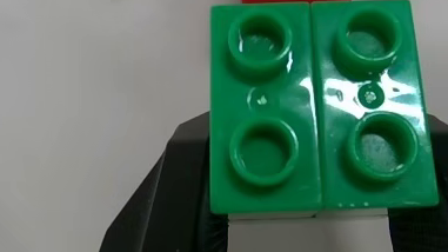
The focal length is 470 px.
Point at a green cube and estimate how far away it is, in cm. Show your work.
Pixel: (265, 174)
Opposite edges: (262, 6), (266, 217)
Apparent size = √((266 − 262)² + (217 − 6)²) = 211 px
Actual size ≈ 3.3 cm
Depth = focal length × actual size ÷ apparent size = 470 × 3.3 ÷ 211 = 7.4 cm
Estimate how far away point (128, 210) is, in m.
0.072
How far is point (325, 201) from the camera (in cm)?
6.8
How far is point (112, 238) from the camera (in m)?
0.067
